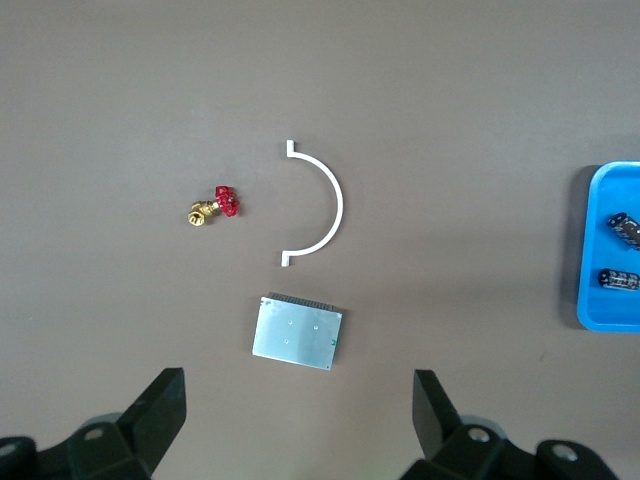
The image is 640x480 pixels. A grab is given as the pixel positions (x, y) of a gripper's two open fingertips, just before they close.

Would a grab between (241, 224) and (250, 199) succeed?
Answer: No

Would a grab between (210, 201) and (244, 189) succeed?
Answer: Yes

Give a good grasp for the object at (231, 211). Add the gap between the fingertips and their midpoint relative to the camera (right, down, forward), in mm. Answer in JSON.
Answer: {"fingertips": [[208, 189], [251, 212]], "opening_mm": 78, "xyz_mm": [-149, -69, 618]}

